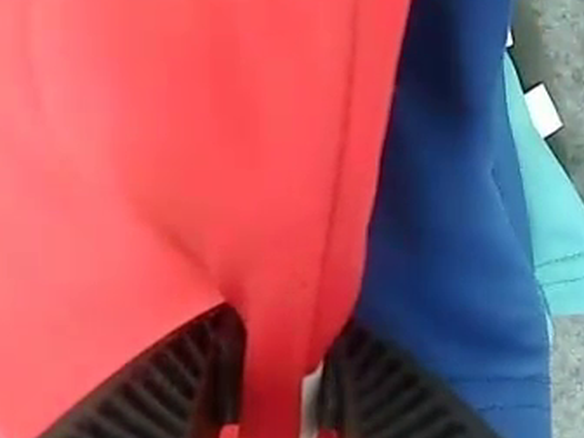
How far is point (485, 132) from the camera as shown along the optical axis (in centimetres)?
19.2

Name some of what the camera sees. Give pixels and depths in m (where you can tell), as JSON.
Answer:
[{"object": "dark blue shirt", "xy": [459, 179], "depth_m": 0.189}, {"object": "red shirt", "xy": [113, 75]}, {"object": "teal shirt", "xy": [555, 232], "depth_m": 0.213}]

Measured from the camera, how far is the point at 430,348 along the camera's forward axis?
0.19 m

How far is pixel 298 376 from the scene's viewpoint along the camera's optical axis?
13.0 centimetres

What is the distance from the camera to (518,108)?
8.10 inches

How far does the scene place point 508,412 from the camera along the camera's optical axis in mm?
191

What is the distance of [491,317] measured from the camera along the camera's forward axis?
0.617 feet

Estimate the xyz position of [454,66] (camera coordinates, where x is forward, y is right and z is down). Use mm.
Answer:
(188, 40, -37)

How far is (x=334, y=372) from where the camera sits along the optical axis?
0.390ft

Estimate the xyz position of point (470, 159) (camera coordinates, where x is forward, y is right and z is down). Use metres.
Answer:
(0.190, 0.044, -0.015)

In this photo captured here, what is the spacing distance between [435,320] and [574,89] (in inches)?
3.93

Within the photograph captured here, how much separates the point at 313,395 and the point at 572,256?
0.374ft

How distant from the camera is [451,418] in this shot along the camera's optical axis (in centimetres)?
10.2
